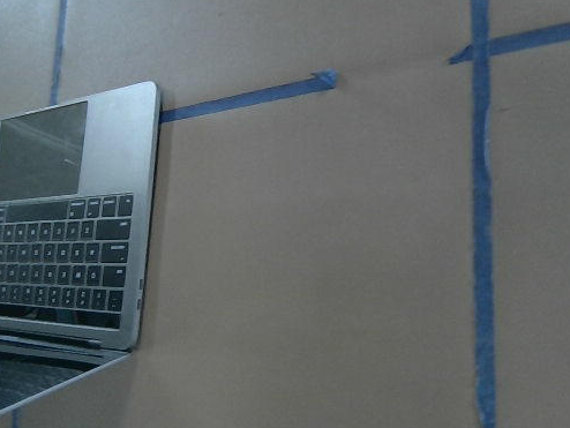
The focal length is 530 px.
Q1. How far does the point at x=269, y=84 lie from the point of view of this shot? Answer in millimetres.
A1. 381 millimetres

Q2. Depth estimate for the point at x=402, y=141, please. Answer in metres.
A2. 0.315 metres

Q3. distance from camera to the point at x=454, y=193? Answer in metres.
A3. 0.292 metres

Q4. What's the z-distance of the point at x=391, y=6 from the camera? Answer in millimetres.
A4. 337 millimetres

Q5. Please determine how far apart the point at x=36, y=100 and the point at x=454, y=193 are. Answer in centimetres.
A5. 44.8 centimetres

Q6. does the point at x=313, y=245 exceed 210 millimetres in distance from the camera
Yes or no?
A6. Yes

